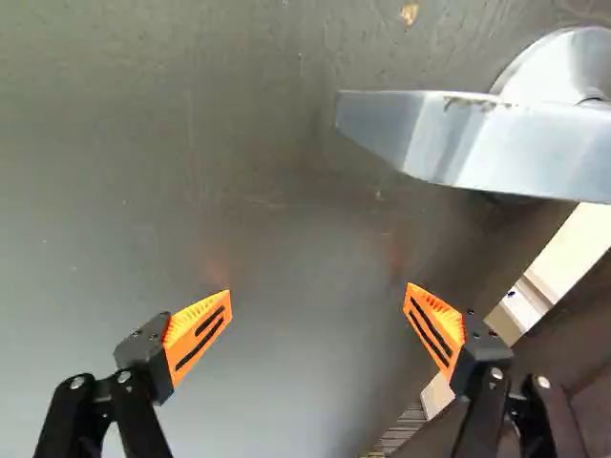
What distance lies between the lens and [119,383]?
0.098 meters

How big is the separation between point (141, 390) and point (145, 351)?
18 millimetres

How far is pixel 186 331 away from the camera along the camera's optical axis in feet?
0.410

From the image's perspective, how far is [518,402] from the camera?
98 mm

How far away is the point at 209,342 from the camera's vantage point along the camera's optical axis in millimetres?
150

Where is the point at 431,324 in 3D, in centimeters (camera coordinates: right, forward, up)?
(7.3, 14.0, -5.3)

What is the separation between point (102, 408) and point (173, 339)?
0.036 metres

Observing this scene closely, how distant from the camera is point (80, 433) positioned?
7.8cm

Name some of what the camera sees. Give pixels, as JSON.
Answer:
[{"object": "lever handle", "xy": [477, 143]}]

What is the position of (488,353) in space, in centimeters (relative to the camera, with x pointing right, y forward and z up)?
(8.7, 11.1, -5.7)

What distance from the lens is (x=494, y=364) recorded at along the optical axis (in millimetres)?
109

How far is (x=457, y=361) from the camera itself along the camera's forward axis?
115 mm

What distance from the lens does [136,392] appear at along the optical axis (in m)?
0.093
